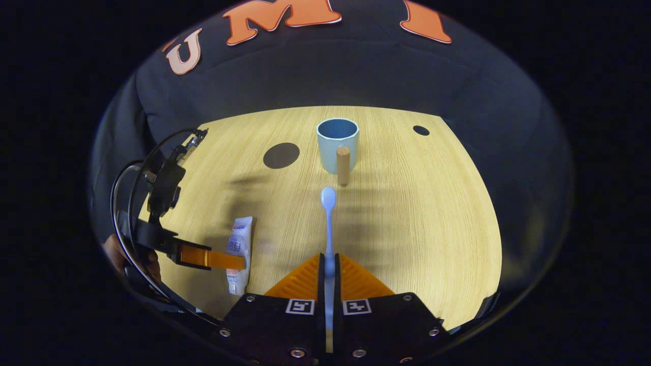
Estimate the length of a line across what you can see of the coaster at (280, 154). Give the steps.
Physical span ≈ 9.6 cm
Opposite edges: (263, 162), (299, 149)
Apparent span = √((299 − 263)² + (162 − 149)²) = 38 px
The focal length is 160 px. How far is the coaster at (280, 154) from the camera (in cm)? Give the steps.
Depth = focal length × physical span ÷ apparent span = 160 × 9.6 ÷ 38 = 40.4 cm
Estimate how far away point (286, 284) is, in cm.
8.8
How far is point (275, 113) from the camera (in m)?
0.538
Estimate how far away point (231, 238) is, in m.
0.233
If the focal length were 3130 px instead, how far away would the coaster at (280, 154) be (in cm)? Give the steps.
Depth = focal length × physical span ÷ apparent span = 3130 × 9.6 ÷ 38 = 790.7 cm
